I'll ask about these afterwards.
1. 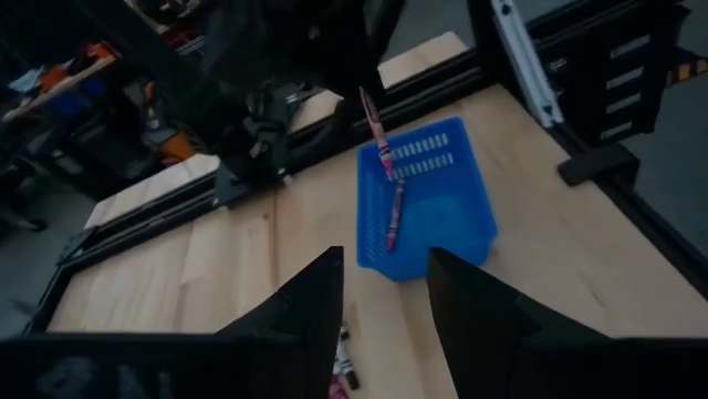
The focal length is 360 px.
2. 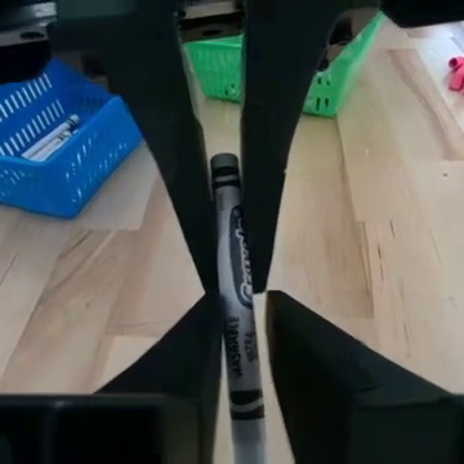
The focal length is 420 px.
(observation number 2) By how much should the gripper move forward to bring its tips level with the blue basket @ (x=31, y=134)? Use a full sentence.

The blue basket @ (x=31, y=134) lies ahead of the gripper tips, along the gripper axis, by 26.1 cm.

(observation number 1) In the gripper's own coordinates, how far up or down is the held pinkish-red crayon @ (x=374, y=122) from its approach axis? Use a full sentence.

The up/down move of the end effector in its own frame that lines it up with the held pinkish-red crayon @ (x=374, y=122) is 1.4 cm up.

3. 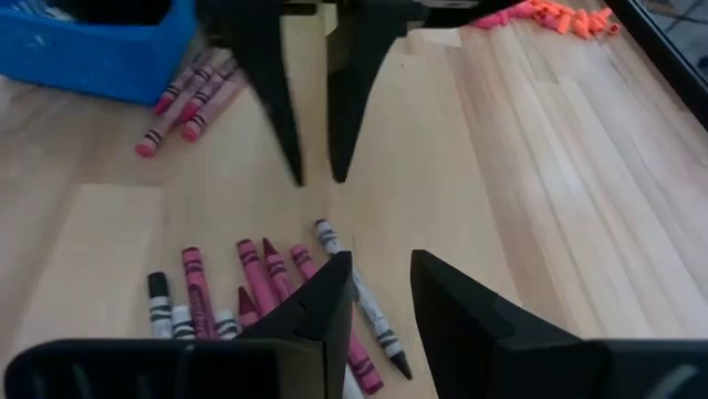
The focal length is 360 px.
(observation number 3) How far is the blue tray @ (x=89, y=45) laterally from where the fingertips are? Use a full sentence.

Measured left/right from the fingertips, the blue tray @ (x=89, y=45) sits 14.6 cm left.

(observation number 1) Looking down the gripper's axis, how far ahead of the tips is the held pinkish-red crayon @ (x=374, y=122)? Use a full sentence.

The remaining forward travel before the fingers are even with the held pinkish-red crayon @ (x=374, y=122) is 22.6 cm.

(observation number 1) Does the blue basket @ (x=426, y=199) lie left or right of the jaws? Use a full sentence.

With the gripper as reference, the blue basket @ (x=426, y=199) sits to the right.

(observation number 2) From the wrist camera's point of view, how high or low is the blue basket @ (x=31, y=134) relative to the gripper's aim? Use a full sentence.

Viewed through the wrist-mounted camera, the blue basket @ (x=31, y=134) is displaced vertically from the gripper's boresight by 1.1 cm up.

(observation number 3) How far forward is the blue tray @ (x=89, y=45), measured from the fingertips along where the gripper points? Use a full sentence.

For the fingertips to be even with the blue tray @ (x=89, y=45), the arm must advance 10.4 cm.

